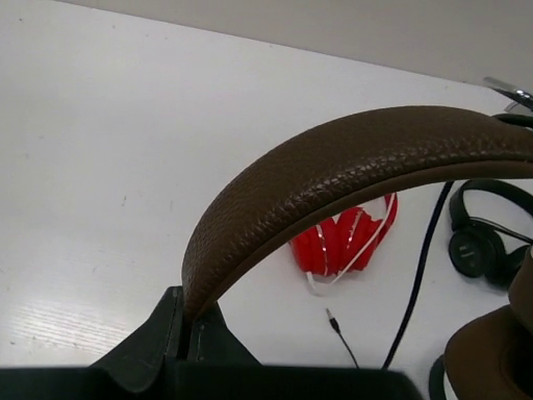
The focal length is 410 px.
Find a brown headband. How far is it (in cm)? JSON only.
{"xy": [356, 158], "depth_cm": 9.3}
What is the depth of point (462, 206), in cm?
55.7
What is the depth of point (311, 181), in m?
0.095
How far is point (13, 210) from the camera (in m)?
0.543
